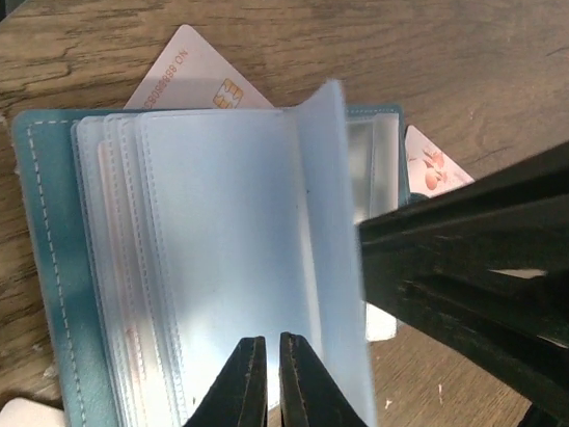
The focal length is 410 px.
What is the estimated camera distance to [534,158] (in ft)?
0.367

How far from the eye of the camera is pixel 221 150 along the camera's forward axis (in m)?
0.124

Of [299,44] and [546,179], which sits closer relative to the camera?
[546,179]

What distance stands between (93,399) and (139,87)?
3.63 inches

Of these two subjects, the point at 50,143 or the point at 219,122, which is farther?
the point at 219,122

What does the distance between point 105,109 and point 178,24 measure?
4.0cm

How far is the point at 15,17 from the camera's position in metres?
0.105

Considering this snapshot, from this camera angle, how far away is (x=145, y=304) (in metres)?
0.111

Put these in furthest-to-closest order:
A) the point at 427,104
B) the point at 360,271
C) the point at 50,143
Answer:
the point at 427,104 → the point at 360,271 → the point at 50,143

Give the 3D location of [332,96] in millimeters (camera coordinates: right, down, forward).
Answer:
(15, -36, 123)

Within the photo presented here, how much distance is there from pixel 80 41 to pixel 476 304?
0.138 m

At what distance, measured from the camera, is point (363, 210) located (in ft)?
0.547

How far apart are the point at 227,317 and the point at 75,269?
46mm

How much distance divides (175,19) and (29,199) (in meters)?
0.076

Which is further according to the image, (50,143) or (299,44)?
(299,44)

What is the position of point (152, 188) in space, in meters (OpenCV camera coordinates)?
(-0.036, -0.007, 0.110)

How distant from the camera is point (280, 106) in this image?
162 millimetres

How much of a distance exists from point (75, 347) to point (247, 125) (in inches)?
3.21

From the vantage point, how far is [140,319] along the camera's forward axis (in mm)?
110

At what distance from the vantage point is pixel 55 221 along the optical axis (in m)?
0.102

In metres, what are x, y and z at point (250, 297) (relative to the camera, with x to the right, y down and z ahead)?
(-0.011, 0.027, 0.131)

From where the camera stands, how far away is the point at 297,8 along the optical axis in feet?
0.549

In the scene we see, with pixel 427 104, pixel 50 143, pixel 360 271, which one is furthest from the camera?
pixel 427 104
